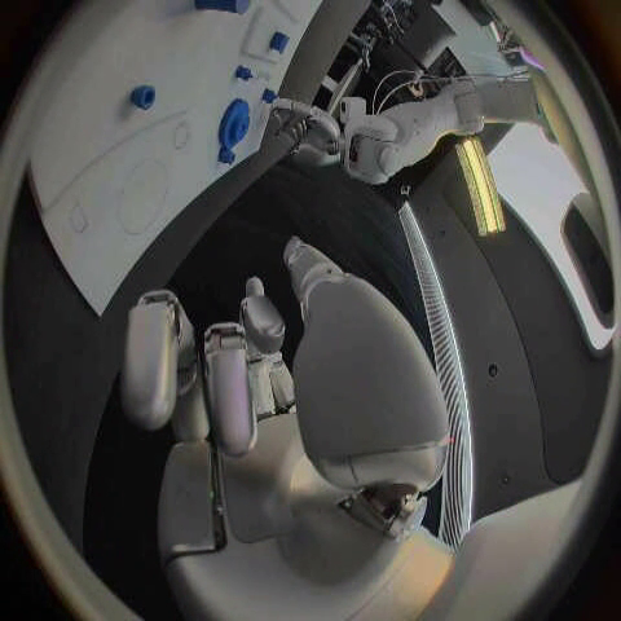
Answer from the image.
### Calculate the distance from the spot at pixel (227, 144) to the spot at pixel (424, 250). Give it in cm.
221.2 cm.

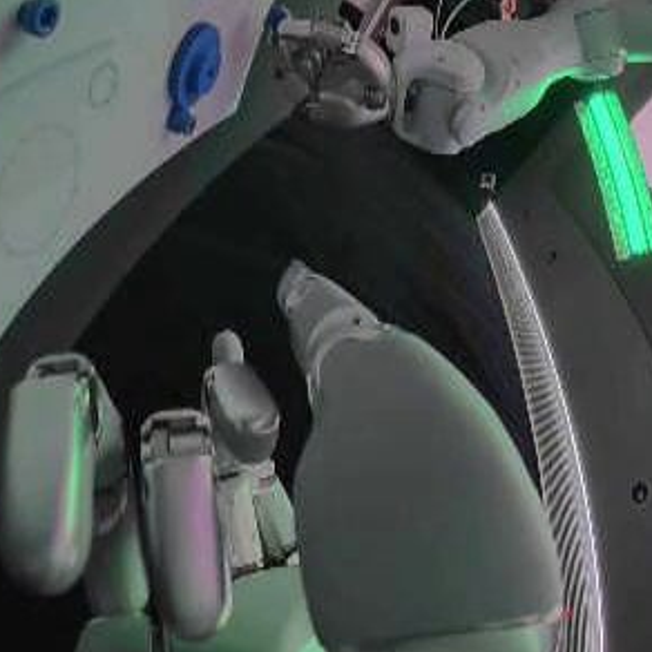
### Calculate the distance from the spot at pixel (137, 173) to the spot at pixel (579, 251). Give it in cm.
222.7 cm.

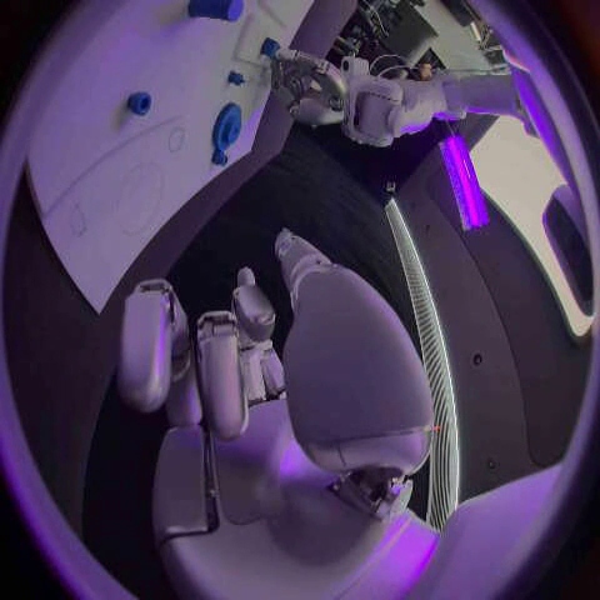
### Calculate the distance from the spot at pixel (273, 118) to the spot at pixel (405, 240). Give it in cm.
207.5 cm.

